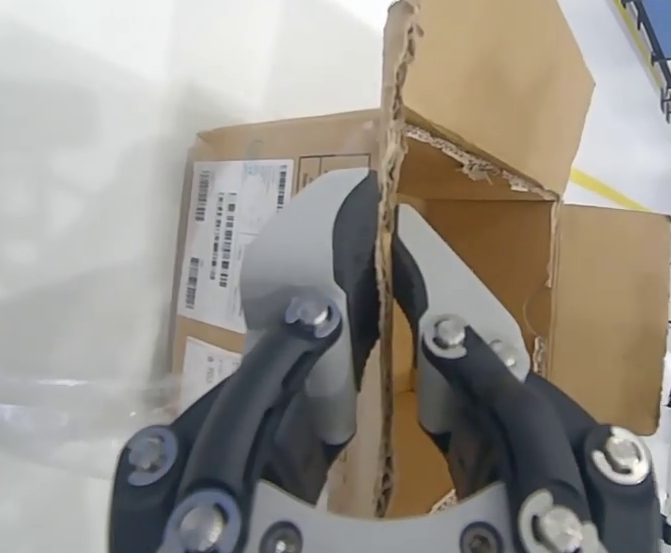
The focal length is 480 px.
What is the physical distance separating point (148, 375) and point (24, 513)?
0.316 ft

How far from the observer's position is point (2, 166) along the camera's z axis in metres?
0.264

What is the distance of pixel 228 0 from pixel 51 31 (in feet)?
0.426

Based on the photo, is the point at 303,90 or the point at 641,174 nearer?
the point at 303,90

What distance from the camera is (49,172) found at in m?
0.280

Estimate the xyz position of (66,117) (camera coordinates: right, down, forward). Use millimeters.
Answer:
(-158, -93, 281)

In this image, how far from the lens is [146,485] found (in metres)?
0.077

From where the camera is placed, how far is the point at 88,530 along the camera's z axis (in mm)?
328

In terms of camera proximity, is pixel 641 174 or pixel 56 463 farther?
pixel 641 174

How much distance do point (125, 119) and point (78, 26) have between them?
2.32 inches

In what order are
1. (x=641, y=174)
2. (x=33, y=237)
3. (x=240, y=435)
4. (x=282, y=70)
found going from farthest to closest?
1. (x=641, y=174)
2. (x=282, y=70)
3. (x=33, y=237)
4. (x=240, y=435)

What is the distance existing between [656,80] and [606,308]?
539.5cm

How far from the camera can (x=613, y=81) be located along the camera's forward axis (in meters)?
3.315

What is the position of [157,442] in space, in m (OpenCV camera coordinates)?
(-0.027, 0.025, 0.080)

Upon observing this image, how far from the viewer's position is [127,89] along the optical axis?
0.303 m

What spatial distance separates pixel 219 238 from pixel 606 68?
3852mm

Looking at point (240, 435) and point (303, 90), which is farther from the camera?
point (303, 90)

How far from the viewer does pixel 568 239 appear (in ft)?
1.439

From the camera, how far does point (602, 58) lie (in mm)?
3085

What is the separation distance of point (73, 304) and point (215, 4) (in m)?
0.228

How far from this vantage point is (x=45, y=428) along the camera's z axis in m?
0.301

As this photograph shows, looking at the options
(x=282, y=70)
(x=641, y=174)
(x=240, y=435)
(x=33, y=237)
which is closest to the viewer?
(x=240, y=435)

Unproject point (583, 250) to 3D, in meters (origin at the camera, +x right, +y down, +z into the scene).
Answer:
(0.238, -0.023, 0.439)
